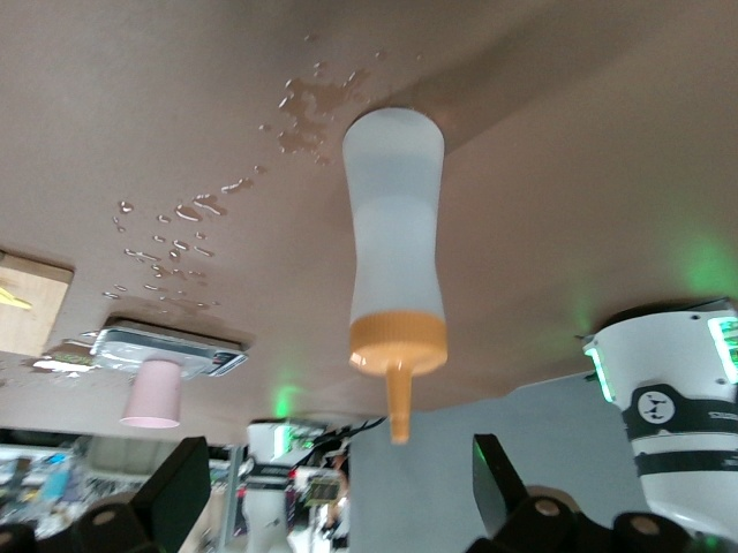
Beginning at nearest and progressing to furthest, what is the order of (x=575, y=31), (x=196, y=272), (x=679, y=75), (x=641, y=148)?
(x=575, y=31)
(x=679, y=75)
(x=641, y=148)
(x=196, y=272)

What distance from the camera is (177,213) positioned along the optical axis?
0.390 m

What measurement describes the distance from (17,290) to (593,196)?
1.950 ft

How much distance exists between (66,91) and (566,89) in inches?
12.20

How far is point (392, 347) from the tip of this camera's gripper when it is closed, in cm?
7.2

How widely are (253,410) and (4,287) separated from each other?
2.520 feet

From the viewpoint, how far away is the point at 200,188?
359 mm

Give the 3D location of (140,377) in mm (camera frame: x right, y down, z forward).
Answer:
(-327, 140, 626)

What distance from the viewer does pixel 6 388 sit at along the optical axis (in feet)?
3.193

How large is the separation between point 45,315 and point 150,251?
0.224 m

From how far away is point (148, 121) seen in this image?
0.973 ft

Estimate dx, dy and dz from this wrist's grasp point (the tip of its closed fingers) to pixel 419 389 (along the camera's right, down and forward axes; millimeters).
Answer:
(111, 176, 780)

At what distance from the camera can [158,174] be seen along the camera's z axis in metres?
0.343

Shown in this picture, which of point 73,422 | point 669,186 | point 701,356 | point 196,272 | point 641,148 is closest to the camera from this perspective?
point 641,148

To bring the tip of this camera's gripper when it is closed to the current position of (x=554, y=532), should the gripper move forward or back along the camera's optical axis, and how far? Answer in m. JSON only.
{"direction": "back", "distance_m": 0.069}

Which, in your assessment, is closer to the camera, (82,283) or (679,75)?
(679,75)

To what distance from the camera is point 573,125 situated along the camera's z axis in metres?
0.297

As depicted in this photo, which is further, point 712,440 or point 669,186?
point 712,440

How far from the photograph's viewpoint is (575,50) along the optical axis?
0.814ft

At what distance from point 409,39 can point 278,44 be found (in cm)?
7.3

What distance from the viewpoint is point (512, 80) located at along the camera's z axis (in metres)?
0.266

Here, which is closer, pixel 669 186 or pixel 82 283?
pixel 669 186

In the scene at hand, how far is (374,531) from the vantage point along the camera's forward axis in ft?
6.420

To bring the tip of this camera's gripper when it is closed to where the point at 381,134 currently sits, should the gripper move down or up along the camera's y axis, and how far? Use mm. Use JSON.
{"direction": "up", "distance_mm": 151}

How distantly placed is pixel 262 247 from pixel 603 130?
0.306 meters

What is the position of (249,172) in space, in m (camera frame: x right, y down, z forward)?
(-0.094, -0.081, 0.342)

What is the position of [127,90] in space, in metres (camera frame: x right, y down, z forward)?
(-0.152, -0.117, 0.275)
